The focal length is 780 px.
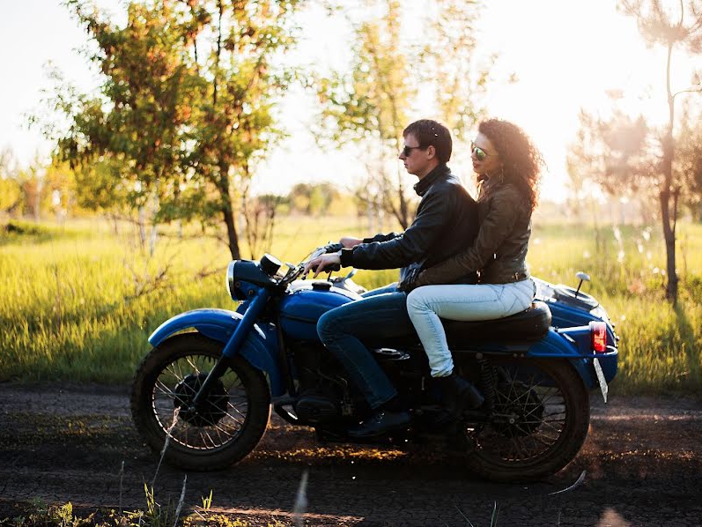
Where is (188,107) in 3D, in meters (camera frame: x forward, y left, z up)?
(8.85, 1.85, 1.78)

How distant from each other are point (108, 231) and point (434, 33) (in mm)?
7412

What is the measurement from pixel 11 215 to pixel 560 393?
169 feet

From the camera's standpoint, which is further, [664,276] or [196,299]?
[664,276]

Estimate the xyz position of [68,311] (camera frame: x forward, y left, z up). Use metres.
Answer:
(8.92, 3.26, -0.55)

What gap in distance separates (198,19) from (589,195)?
975 cm

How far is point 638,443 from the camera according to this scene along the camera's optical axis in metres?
5.44

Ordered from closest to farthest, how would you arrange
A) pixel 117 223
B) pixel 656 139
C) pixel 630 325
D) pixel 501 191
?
pixel 501 191 < pixel 630 325 < pixel 656 139 < pixel 117 223

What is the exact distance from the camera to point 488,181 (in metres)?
4.60

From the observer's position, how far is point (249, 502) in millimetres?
4332

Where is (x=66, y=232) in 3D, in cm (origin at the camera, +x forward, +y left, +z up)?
(2768, 1017, 112)

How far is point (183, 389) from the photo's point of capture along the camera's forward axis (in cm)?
494

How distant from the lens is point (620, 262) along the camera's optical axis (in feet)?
39.7

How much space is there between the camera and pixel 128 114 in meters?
8.65

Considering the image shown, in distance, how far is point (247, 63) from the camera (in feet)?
30.3

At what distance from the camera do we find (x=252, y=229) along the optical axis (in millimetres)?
10131

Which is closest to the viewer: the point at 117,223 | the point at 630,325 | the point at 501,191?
the point at 501,191

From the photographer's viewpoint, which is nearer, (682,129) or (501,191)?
(501,191)

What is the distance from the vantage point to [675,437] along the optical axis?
557 centimetres

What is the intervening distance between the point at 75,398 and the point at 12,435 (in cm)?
111

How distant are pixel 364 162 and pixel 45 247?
5743 mm

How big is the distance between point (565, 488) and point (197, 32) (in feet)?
22.0

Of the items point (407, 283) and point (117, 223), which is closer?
point (407, 283)
